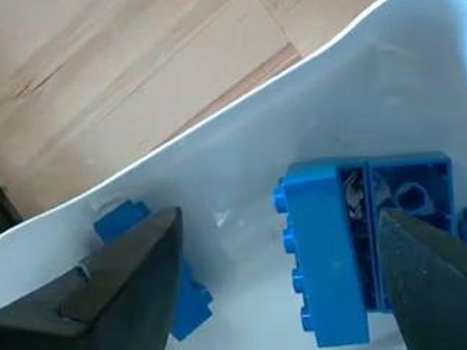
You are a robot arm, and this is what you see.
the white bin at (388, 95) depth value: 20.6 centimetres
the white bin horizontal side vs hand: right
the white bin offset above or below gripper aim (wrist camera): up by 0.8 centimetres
